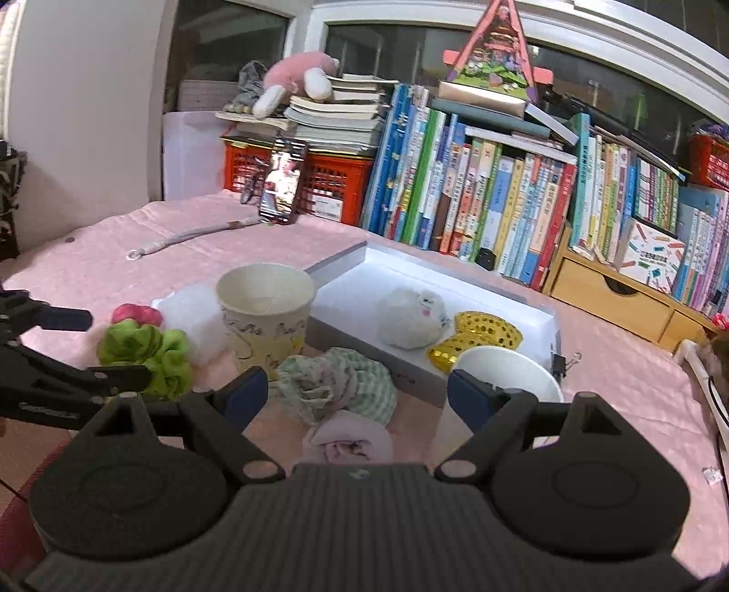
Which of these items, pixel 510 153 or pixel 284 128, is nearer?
pixel 510 153

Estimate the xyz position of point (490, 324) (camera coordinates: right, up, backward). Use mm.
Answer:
(131, -33, -326)

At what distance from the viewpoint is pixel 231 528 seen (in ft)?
0.13

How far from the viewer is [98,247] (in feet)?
1.37

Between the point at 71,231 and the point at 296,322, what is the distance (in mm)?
550

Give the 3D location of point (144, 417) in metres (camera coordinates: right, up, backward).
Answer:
(-0.055, -0.032, -0.068)

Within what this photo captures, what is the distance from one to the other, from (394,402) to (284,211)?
0.47 m

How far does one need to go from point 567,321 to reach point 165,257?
593 mm

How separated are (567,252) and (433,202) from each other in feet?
0.83

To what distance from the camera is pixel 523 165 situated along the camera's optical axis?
50.6 centimetres

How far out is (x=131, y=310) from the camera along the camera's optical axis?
0.724 feet

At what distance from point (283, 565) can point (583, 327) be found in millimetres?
530

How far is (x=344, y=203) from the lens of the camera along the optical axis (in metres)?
0.62

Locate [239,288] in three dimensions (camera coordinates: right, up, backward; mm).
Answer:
(-93, 2, -250)

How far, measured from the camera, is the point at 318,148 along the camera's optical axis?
58.0 cm

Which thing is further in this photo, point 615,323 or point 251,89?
point 251,89

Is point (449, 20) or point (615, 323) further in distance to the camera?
point (449, 20)

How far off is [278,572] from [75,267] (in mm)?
521

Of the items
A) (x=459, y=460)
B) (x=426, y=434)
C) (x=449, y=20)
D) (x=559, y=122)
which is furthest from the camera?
(x=449, y=20)

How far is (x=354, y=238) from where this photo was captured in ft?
1.93

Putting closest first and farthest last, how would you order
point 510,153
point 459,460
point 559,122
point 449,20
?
point 459,460, point 559,122, point 510,153, point 449,20

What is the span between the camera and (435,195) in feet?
1.92

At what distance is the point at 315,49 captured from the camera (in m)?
0.76
